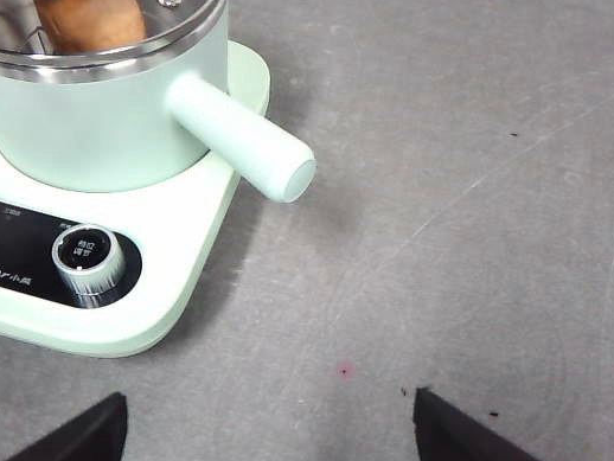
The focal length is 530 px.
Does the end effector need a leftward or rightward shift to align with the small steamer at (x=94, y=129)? Left
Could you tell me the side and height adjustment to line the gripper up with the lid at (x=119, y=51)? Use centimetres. Left 7.0 centimeters; up 8.1 centimeters
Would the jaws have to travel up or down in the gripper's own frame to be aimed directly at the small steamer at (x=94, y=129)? Up
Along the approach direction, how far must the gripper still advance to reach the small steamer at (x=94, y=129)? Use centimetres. About 18.3 centimeters
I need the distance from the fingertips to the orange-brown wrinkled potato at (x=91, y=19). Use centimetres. About 25.8 centimeters
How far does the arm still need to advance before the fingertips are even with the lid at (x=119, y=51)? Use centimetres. About 16.5 centimeters
